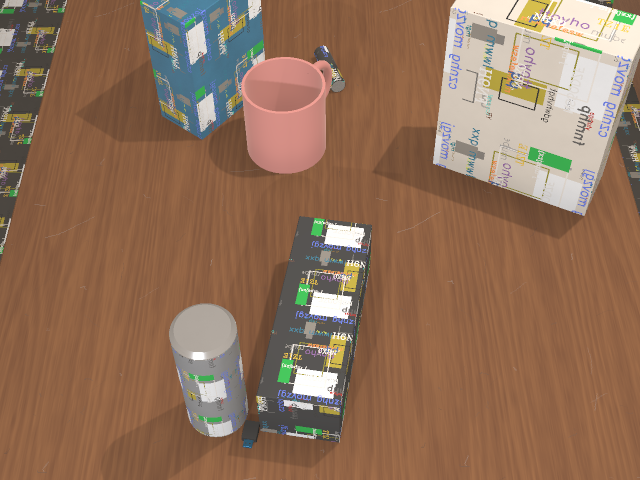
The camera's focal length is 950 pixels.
- camera to the box at (315, 330) distance pls
A. 82.5 centimeters B. 170.4 centimeters
- A. 82.5 centimeters
- camera to the battery at (336, 74) distance pls
A. 110.1 centimeters B. 177.5 centimeters C. 461.3 centimeters D. 286.2 centimeters
- A. 110.1 centimeters
- camera to the spot at (87, 102) distance pls
A. 65.1 centimeters B. 110.3 centimeters C. 38.4 centimeters D. 22.6 centimeters
- B. 110.3 centimeters
- camera to the spot at (325, 72) distance pls
A. 69.0 centimeters B. 158.1 centimeters C. 239.3 centimeters D. 104.5 centimeters
- D. 104.5 centimeters
- camera to the spot at (198, 425) distance pls
A. 232.5 centimeters B. 138.0 centimeters C. 81.9 centimeters D. 48.6 centimeters
- C. 81.9 centimeters
